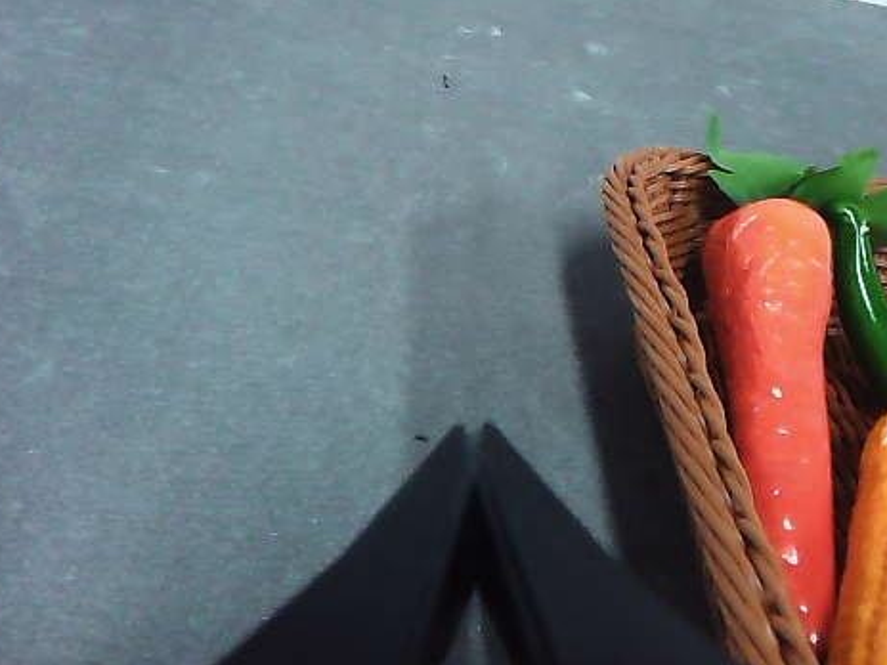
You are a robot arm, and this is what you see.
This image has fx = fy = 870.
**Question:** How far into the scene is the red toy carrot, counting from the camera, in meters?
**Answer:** Around 0.273 m.

